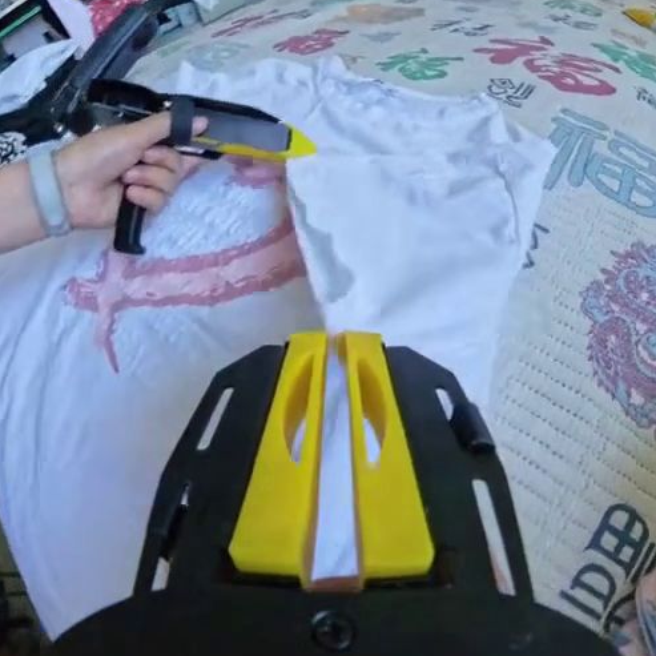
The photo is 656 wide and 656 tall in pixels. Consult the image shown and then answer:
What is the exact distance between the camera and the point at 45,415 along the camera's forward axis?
10.14 inches

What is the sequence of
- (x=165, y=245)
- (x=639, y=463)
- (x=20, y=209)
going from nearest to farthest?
1. (x=639, y=463)
2. (x=20, y=209)
3. (x=165, y=245)

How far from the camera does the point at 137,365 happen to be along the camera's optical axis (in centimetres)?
25.9

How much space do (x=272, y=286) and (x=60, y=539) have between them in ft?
0.816

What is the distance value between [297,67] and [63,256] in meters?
0.409

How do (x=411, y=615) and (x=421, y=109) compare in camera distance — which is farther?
(x=421, y=109)

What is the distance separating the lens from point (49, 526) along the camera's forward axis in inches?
8.43

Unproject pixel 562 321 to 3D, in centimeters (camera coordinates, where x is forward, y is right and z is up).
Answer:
(21.9, 15.4, 0.6)

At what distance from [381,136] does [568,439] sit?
313 mm

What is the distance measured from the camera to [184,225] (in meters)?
0.328

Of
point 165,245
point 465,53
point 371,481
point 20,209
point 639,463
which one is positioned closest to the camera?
point 371,481

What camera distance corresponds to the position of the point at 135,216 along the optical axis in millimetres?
281

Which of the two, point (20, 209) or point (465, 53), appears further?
point (465, 53)

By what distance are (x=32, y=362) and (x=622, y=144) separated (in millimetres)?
630

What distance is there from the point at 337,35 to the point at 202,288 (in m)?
0.555

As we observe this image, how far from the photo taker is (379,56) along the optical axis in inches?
17.99

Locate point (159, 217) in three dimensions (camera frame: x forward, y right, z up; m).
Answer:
(0.341, -0.166, 0.109)

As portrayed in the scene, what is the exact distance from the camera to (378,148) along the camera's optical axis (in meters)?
0.334

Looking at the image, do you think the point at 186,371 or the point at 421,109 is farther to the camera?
the point at 421,109

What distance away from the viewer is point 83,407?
0.252 meters

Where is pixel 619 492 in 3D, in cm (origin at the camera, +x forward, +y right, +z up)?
(16.4, 16.9, -9.4)

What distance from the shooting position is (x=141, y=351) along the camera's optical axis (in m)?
0.264

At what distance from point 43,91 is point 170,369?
2.195 ft
